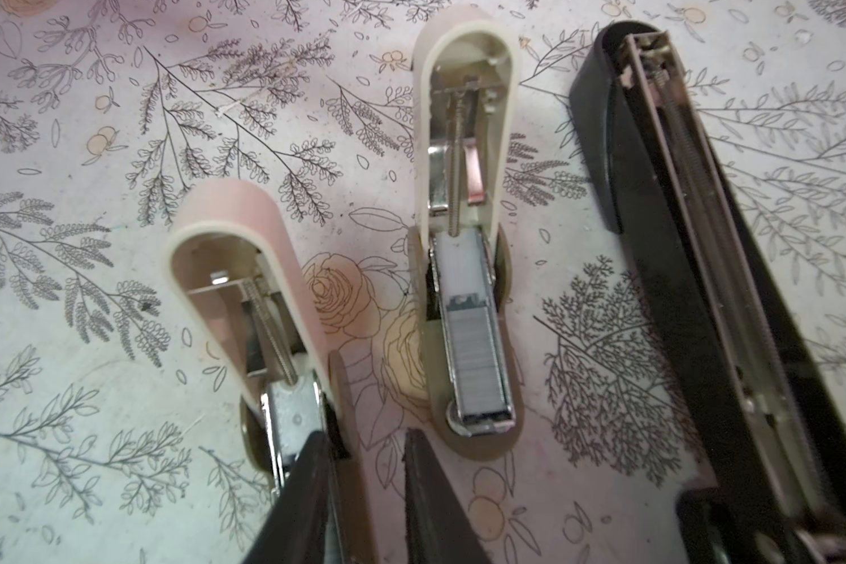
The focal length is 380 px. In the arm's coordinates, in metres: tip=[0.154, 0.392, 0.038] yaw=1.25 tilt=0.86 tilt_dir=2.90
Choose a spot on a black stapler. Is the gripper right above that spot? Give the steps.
Black stapler: at (698, 259)
Going straight down, the gripper lands at: (370, 443)
Offset right in the picture ≈ 0.094 m
Offset up in the picture ≈ 0.045 m
Picture right, in the arm's axes = (cos(yaw), sin(yaw)) = (cos(1.25), sin(1.25)) = (0.315, 0.949)
Picture up, in the arm's axes = (-sin(yaw), cos(yaw)) = (-0.949, 0.315)
Move = offset right * picture right + offset up * picture up = 0.094 * (0.315, 0.949) + 0.045 * (-0.949, 0.315) = (-0.013, 0.103) m
New position = tip + move = (0.154, 0.392) + (-0.013, 0.103) = (0.141, 0.495) m
Distance to move = sqrt((-0.013)^2 + 0.103^2) = 0.104 m
Lined up (within 0.02 m)? 0.104 >= 0.02, so no
